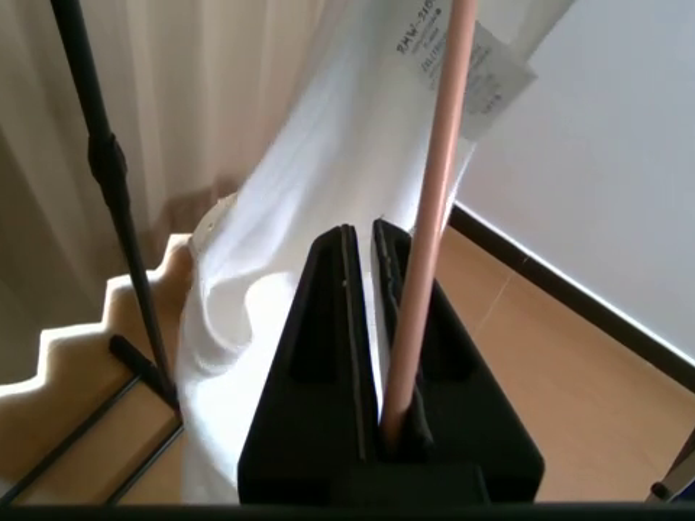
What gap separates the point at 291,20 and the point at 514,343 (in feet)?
3.527

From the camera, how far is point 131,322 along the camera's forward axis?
119.8 cm

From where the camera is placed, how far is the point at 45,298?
925 millimetres

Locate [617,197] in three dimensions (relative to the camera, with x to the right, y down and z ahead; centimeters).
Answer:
(70.1, -16.4, 123.6)

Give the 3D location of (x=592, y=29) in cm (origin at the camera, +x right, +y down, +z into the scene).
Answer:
(54.5, -51.5, 105.3)

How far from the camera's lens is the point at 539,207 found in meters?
1.396

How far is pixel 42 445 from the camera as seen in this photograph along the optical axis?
1.002m

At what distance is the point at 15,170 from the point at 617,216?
1.353 m

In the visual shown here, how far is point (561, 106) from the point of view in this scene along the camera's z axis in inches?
46.90

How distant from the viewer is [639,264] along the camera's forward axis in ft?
4.294

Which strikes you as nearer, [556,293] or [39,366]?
[39,366]

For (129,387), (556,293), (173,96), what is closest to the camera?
(173,96)

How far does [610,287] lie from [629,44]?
689 millimetres

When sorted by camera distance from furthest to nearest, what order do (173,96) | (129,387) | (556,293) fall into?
(556,293) > (129,387) > (173,96)

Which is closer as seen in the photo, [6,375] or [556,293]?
[6,375]

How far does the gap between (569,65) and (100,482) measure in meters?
1.437

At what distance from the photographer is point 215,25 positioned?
78.3 cm

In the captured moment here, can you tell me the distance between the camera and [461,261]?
1.568 metres

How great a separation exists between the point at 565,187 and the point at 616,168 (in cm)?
13.9

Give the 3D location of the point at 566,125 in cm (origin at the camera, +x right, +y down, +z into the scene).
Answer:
(55.8, -34.6, 120.9)

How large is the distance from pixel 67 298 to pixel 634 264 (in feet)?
4.734

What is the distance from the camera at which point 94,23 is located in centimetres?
62.9

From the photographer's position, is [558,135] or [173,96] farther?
[558,135]
